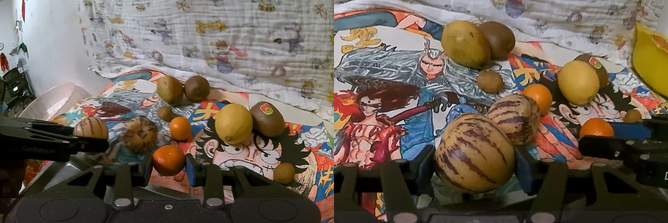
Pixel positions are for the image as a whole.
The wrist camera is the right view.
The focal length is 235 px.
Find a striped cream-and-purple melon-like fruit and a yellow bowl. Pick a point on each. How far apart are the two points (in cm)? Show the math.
Striped cream-and-purple melon-like fruit: pixel (473, 152), depth: about 12.4 cm
Yellow bowl: pixel (661, 70), depth: about 36.8 cm
Gap across the image: about 39.5 cm
Depth gap = 36.8 - 12.4 = 24.4 cm
Total distance = sqrt(gap across the image^2 + depth gap^2) = sqrt(39.5^2 + 24.4^2) = 46.4 cm
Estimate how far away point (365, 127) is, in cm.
18.0
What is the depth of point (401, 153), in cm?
17.7
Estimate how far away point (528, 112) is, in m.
0.195
